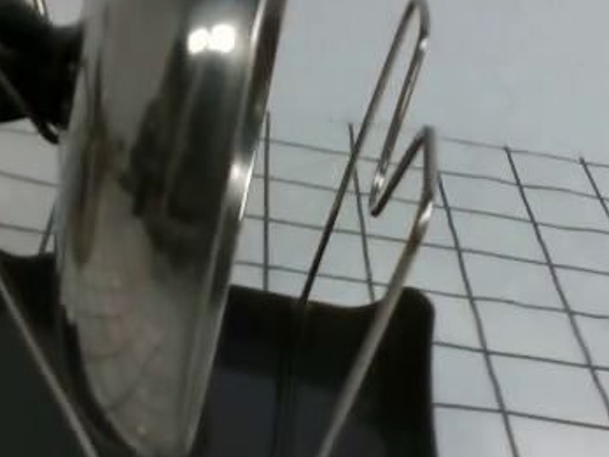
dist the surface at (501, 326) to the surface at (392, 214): 9.3 cm
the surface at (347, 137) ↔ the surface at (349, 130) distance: 0.9 cm
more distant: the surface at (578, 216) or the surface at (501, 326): the surface at (578, 216)
